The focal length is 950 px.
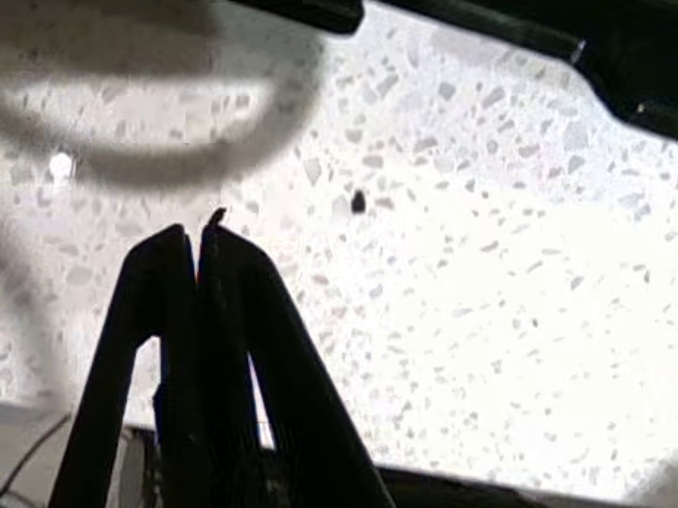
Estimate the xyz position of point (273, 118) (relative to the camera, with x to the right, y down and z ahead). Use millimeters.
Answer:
(-14, -28, 202)

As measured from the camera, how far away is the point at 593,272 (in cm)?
24.8

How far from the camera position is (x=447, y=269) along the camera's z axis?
23.9cm

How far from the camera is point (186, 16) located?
0.600 ft

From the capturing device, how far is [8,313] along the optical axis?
0.221 meters

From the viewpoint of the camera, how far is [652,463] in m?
0.305

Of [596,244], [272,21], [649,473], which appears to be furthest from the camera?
[649,473]

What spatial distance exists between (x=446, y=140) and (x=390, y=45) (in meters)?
0.027

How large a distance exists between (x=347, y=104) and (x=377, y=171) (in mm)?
19

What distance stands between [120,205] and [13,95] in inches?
1.38

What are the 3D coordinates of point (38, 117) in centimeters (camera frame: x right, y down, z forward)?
(-6.1, -2.8, 18.9)

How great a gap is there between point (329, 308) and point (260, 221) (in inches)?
1.33

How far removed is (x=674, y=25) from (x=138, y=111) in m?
0.098

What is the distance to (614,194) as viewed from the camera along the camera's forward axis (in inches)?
9.19

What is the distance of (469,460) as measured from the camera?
290 mm

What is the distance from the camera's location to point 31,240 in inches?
8.20

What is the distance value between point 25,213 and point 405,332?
0.330 feet

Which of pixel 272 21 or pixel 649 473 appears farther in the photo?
pixel 649 473

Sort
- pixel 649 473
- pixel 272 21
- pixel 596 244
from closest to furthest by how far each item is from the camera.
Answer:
pixel 272 21 < pixel 596 244 < pixel 649 473

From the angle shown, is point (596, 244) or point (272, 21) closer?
point (272, 21)

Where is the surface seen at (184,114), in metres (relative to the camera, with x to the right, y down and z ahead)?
(-0.032, -0.029, 0.196)

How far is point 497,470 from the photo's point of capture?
296 mm
